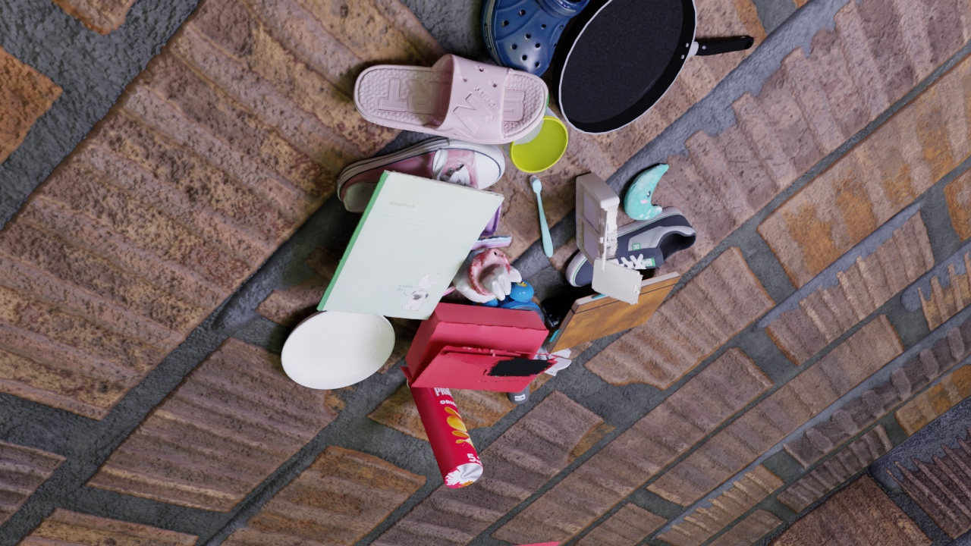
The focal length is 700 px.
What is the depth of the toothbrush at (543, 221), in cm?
112.4
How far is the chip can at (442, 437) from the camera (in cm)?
121.1
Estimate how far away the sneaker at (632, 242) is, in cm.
121.1
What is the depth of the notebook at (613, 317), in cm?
127.4
